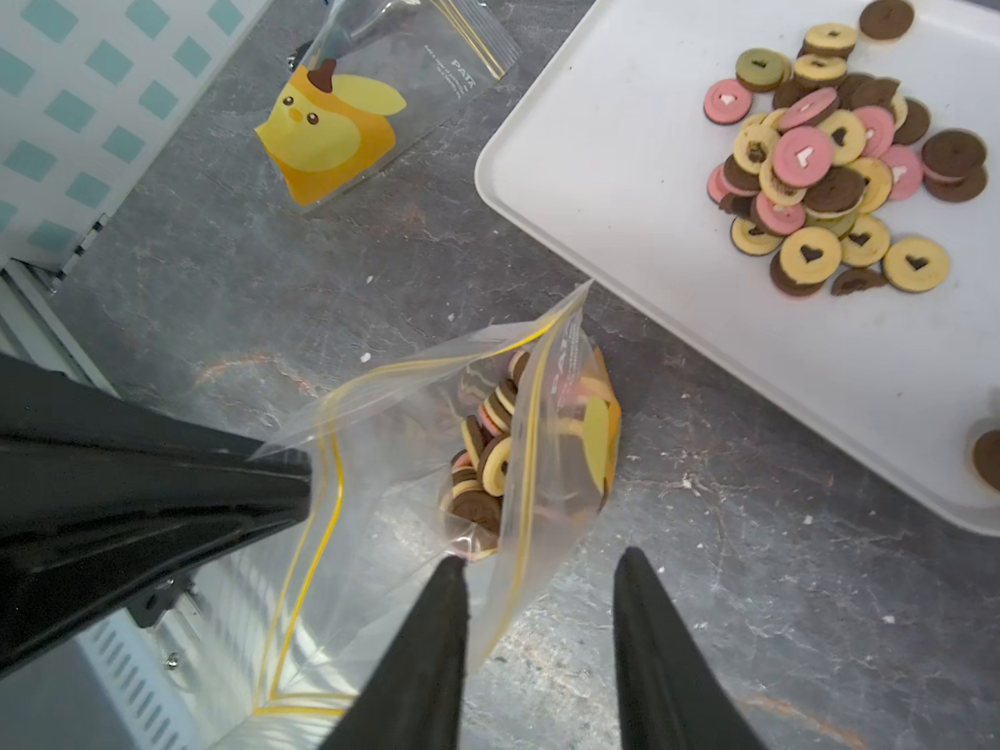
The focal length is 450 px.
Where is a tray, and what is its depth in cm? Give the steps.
Position in the image: (892, 368)
Edge pixels: (739, 377), (989, 11)
Size in the image = √((989 - 739)² + (377 - 11)²) = 443 px
Real size ≈ 27.6 cm
Depth = focal length × real size / size in the image = 450 × 27.6 / 443 = 28.0 cm
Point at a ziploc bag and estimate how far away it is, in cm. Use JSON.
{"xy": [436, 52], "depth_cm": 39.0}
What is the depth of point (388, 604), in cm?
28.9
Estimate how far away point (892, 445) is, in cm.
24.7
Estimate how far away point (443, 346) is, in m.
0.326
